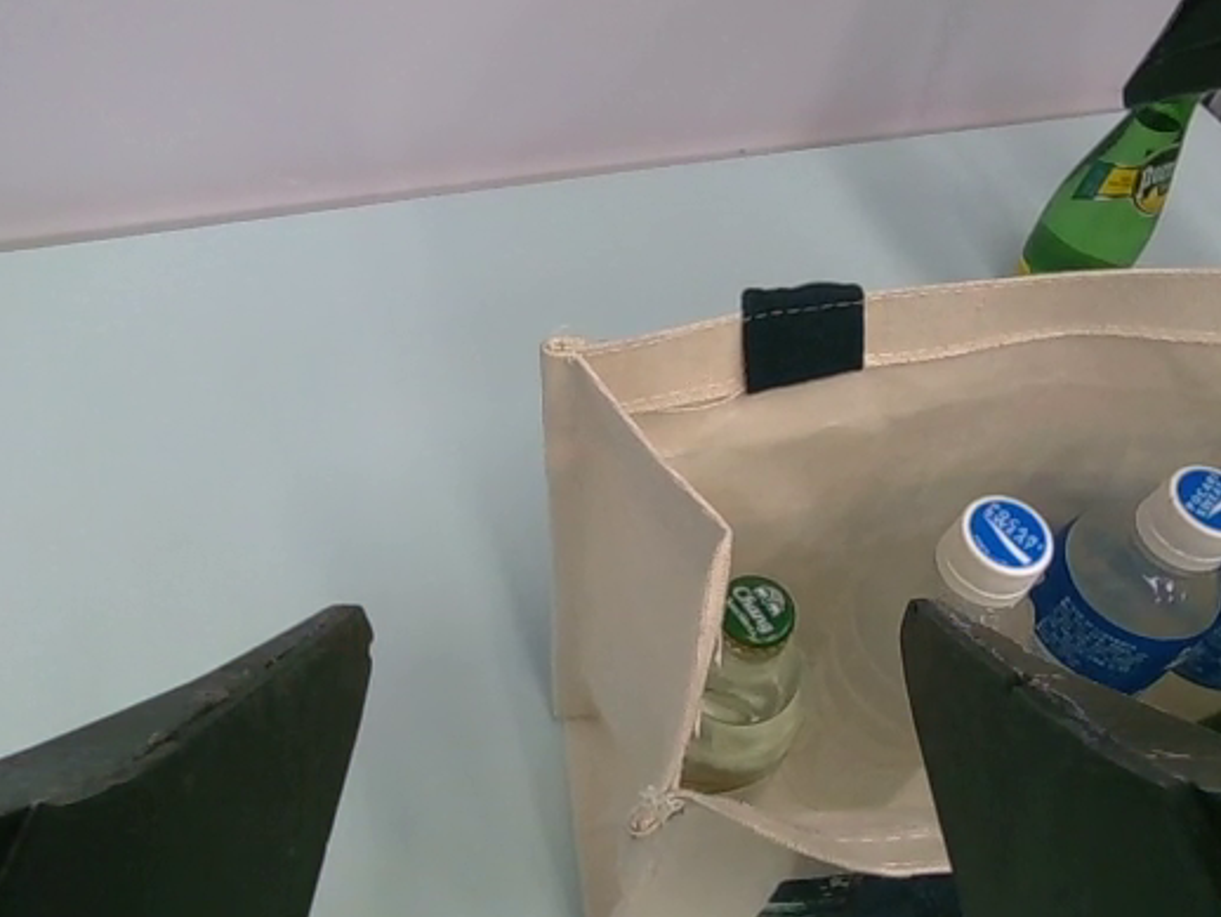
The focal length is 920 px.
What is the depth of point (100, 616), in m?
0.459
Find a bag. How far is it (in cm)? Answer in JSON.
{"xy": [802, 439], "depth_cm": 29.9}
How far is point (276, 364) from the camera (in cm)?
56.1
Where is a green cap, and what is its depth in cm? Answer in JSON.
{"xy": [760, 609], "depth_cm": 30.4}
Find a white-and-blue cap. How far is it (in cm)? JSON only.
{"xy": [995, 552], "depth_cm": 27.8}
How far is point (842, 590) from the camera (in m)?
0.396
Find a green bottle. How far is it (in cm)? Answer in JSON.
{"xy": [1099, 220], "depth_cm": 57.4}
